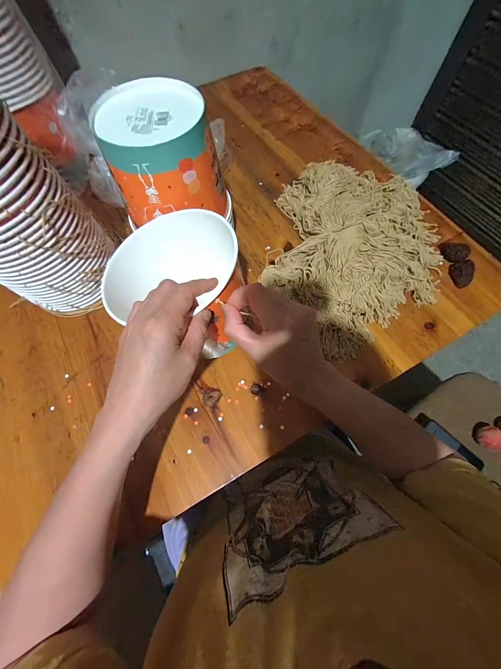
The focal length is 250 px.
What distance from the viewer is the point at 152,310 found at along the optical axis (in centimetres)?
20.6

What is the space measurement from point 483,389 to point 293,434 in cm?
58.9

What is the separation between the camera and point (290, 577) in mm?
193

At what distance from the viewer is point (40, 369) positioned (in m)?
0.39

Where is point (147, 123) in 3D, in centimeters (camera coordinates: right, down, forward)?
(-11.8, -24.3, 28.7)

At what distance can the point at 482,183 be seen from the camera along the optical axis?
108.1cm

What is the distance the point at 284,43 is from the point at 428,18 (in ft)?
2.42

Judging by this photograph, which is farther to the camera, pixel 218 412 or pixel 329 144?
pixel 329 144

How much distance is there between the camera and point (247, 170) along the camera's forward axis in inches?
20.94

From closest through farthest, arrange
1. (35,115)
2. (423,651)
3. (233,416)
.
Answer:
(423,651) → (233,416) → (35,115)

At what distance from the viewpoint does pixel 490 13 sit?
2.709 feet

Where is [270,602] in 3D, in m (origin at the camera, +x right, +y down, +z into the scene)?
(0.015, 0.203, 0.189)

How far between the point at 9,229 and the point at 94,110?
167 mm

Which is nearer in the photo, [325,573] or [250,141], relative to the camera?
[325,573]

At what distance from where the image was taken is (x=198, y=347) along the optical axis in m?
0.22

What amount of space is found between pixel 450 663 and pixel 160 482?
301 mm

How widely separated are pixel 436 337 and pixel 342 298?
0.16 m

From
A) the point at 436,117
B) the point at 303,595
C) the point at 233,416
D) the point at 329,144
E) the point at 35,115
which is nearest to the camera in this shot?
the point at 303,595

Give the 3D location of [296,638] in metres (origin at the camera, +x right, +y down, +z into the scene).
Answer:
(0.030, 0.196, 0.161)

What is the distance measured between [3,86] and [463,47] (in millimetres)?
1477

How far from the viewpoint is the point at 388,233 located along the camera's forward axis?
396 millimetres

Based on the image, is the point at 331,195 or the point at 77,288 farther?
the point at 331,195

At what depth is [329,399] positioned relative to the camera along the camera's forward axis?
0.27 m
